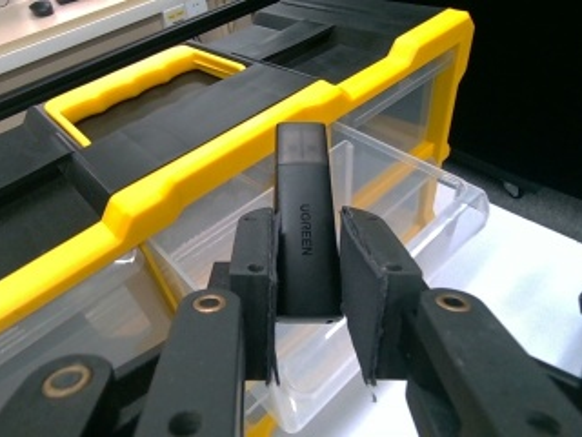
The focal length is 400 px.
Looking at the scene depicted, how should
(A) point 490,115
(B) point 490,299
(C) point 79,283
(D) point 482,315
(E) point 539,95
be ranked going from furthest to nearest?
(A) point 490,115, (E) point 539,95, (B) point 490,299, (C) point 79,283, (D) point 482,315

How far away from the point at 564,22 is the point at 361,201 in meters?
1.13

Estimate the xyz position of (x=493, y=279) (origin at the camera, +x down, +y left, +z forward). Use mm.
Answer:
(72, -239, 481)

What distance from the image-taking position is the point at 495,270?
0.49 metres

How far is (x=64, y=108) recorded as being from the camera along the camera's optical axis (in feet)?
0.76

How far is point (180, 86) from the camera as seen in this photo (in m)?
0.26

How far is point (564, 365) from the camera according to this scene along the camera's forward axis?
0.41 m

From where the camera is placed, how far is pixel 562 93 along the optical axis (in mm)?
1128

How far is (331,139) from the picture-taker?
0.734 ft

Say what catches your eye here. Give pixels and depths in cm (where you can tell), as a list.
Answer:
- clear drawer [415,195]
- slim black stick marked UGREEN [304,226]: 9.5 cm
- organiser box [153,195]: 15.7 cm

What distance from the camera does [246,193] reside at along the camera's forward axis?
0.20 metres

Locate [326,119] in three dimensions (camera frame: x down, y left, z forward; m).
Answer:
(-0.052, -0.018, 0.209)

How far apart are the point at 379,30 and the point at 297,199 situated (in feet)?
0.67

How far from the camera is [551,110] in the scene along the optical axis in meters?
1.17

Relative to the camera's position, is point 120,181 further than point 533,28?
No

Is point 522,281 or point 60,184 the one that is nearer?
point 60,184

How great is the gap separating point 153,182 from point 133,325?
0.08 meters

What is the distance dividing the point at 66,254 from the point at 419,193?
16.1cm
